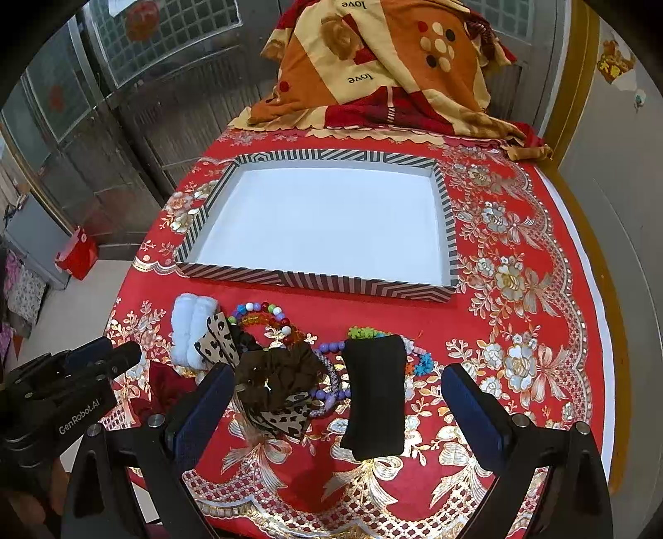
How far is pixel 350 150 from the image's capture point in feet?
1.133

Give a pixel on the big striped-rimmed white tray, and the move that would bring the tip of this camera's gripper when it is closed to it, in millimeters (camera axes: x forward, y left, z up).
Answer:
[319, 286], offset (139, 16, 44)

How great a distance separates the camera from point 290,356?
0.216m

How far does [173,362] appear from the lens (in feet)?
0.747

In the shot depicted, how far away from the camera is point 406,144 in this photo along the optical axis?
0.415 meters

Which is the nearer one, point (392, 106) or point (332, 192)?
point (332, 192)

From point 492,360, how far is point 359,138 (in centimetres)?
43.7

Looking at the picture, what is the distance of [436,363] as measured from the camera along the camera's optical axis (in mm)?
233

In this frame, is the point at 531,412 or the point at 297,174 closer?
the point at 531,412

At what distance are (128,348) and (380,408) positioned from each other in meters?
0.207

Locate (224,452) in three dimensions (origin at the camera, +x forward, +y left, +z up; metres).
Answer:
(0.204, 0.110, -0.160)

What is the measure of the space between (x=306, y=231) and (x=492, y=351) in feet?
0.866

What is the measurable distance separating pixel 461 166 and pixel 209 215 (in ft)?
1.406

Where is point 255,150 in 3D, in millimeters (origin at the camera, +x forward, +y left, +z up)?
(444, 161, 292)

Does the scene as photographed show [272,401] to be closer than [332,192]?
Yes

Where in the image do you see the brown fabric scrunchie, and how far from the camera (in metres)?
(278, 373), 0.214 metres

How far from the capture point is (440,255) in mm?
286

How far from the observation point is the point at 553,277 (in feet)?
0.858

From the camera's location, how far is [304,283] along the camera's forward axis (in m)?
0.267
